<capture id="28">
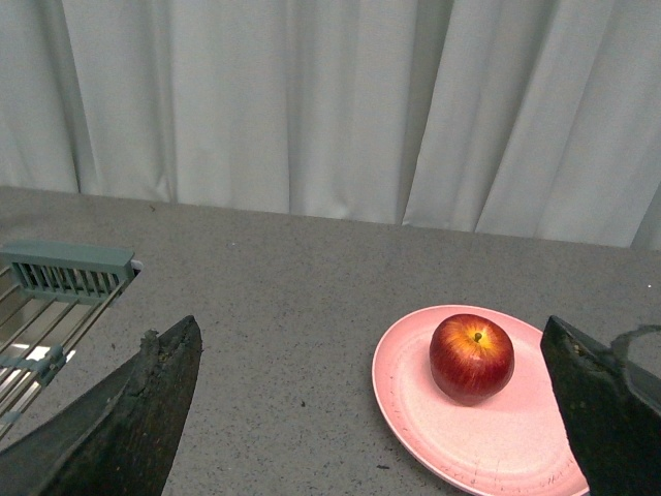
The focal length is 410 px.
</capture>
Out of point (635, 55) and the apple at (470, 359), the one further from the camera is point (635, 55).
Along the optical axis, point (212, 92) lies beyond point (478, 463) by 27 cm.
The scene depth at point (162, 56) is 62 cm.
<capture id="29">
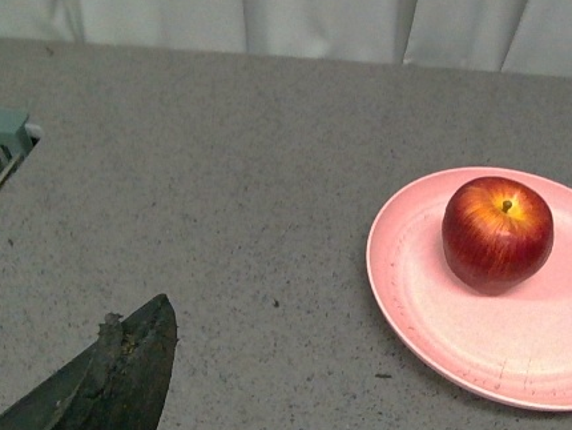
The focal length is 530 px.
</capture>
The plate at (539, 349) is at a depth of 36 cm.
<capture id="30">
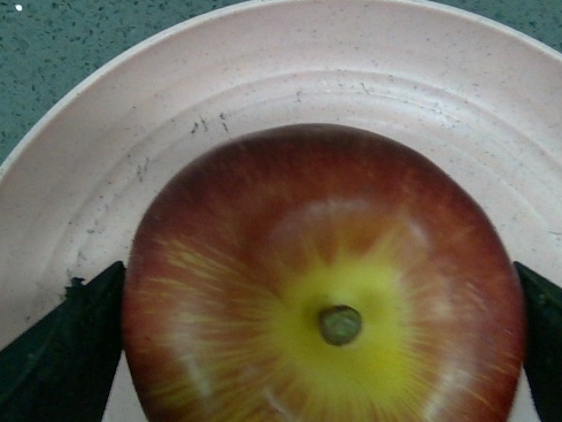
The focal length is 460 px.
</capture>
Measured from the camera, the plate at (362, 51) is 15 cm away.
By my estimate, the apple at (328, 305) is 7 cm from the camera.
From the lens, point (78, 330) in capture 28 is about 55 cm away.
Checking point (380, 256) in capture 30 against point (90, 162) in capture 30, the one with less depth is point (380, 256) in capture 30.
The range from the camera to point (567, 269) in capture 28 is 64 cm.
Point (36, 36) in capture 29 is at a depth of 71 cm.
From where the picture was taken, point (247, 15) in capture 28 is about 57 cm away.
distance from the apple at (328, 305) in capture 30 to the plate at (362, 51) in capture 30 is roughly 11 cm
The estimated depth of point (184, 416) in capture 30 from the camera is 7 cm.
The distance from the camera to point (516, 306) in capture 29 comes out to 38 cm.
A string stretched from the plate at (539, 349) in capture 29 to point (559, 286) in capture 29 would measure 6 cm.
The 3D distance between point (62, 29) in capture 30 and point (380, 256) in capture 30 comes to 15 cm.
